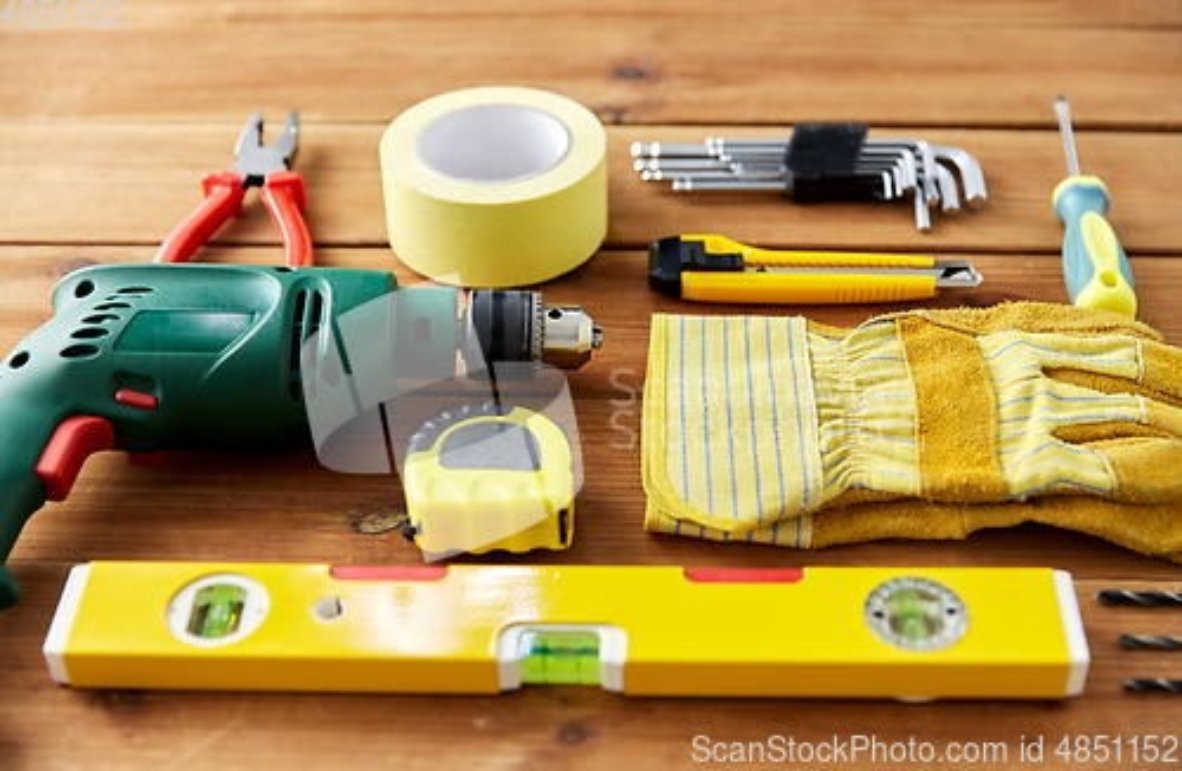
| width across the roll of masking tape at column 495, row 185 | 10.9 cm |
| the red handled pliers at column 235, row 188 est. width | 6.5 cm |
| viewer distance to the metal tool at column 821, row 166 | 93.0 cm |
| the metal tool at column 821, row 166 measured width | 4.1 cm |
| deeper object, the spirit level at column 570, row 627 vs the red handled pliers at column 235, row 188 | The red handled pliers |
